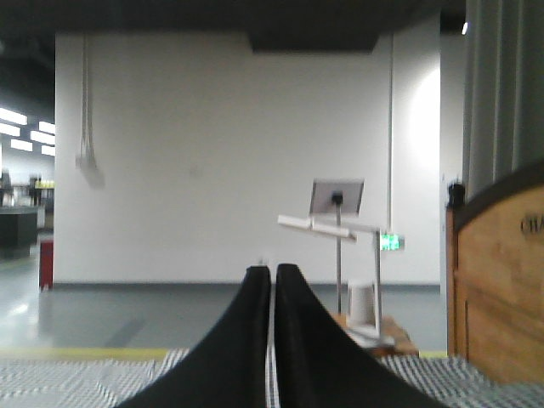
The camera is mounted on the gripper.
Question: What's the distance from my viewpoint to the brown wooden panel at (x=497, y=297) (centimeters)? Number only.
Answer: 121.2

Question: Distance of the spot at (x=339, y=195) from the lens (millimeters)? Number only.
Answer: 2258

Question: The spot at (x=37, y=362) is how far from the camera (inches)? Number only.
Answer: 58.1

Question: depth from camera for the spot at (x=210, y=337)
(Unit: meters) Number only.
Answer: 0.077

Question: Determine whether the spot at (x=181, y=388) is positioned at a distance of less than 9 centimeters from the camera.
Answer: Yes

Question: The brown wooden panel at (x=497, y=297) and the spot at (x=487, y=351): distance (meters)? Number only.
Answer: 0.208

